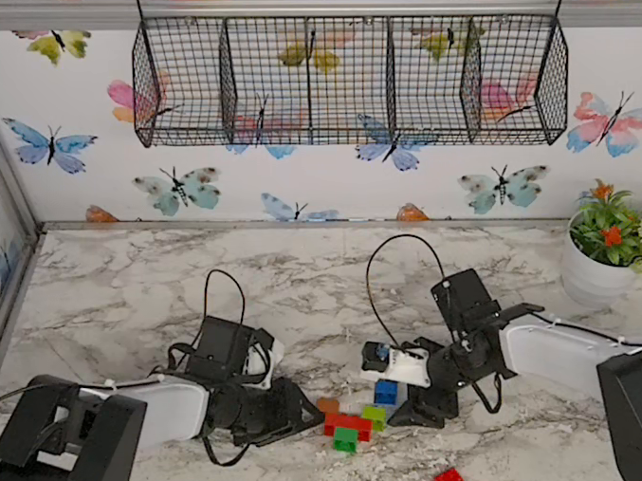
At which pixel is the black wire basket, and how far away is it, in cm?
(242, 66), 100.2 cm
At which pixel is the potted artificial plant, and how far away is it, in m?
(611, 238), 1.003 m
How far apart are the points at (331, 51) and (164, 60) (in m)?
0.23
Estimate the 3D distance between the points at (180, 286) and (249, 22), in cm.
42.7
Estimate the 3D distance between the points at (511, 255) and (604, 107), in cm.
27.0
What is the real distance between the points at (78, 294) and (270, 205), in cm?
35.3
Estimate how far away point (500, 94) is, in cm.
103.6
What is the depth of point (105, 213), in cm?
127.1
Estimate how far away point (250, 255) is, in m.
1.20
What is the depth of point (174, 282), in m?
1.16
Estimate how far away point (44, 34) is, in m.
1.00
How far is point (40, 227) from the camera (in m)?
1.26
